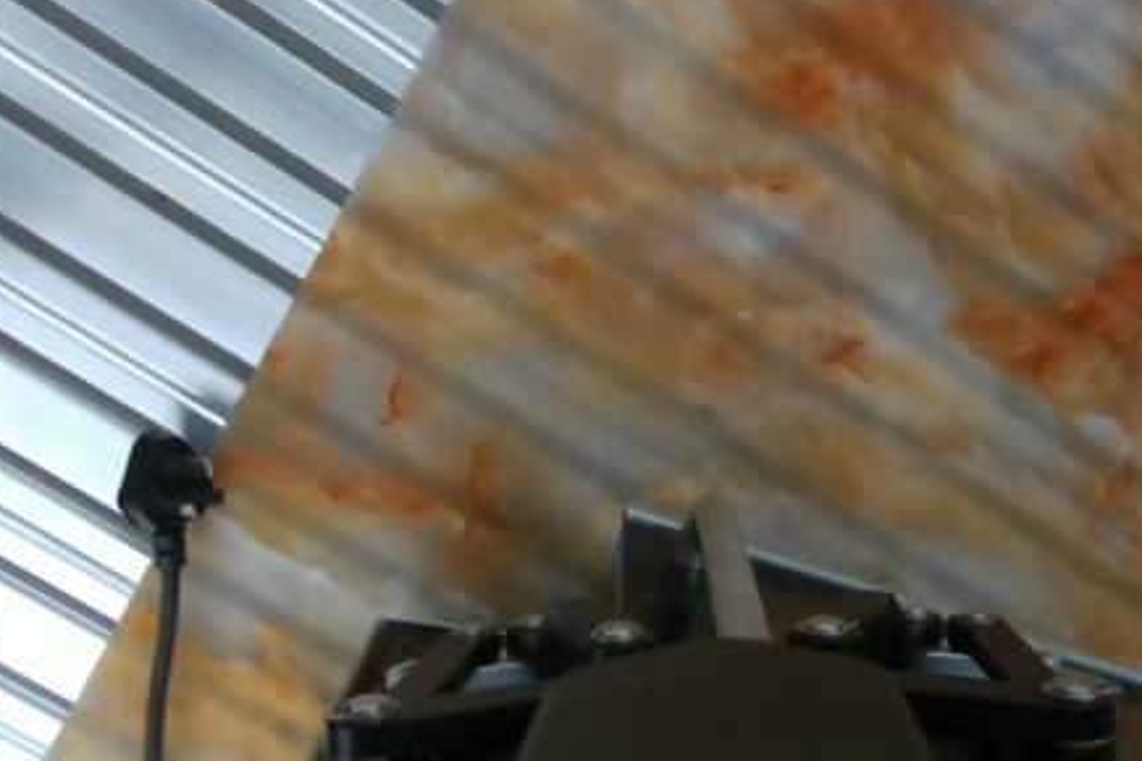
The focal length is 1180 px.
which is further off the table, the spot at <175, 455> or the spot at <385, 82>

spot at <175, 455>

